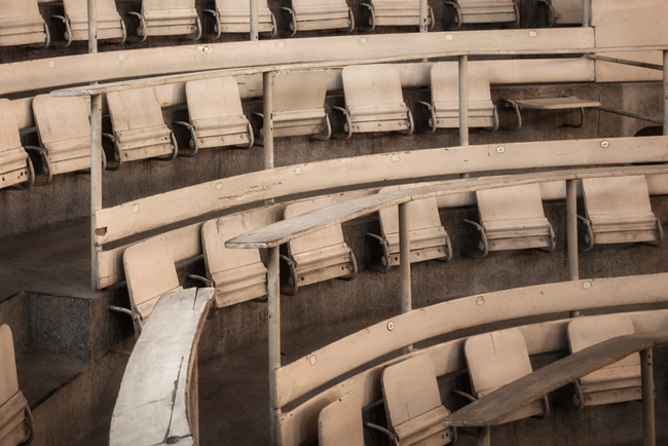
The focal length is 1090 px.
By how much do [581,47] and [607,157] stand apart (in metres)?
0.67

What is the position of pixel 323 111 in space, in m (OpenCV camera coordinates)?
(-0.05, -0.46, 4.49)

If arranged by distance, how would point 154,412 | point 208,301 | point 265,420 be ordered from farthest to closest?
point 265,420, point 208,301, point 154,412

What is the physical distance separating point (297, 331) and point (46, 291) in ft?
3.96

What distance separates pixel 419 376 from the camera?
3585mm

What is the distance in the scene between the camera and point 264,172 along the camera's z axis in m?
3.84

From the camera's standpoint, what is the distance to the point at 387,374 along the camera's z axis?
3.48 metres

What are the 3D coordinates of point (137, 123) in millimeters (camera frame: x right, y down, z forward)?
(-714, -358, 3900)

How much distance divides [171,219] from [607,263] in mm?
2113

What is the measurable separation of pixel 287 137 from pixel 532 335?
1209 millimetres

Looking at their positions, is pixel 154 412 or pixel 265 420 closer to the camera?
pixel 154 412

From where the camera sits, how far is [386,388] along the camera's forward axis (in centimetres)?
345

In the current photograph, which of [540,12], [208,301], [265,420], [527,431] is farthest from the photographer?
[540,12]

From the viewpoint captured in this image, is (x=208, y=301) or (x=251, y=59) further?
(x=251, y=59)

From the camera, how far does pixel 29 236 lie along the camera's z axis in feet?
12.3

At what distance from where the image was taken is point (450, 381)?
155 inches

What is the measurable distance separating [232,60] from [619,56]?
1.90 metres

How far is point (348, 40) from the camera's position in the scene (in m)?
4.67

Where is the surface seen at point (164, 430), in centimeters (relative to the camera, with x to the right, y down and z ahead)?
(-22, 27, 144)

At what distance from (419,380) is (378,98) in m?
1.44

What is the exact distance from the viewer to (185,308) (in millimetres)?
2025

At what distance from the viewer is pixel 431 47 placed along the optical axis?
4818mm

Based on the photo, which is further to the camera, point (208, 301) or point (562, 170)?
point (562, 170)
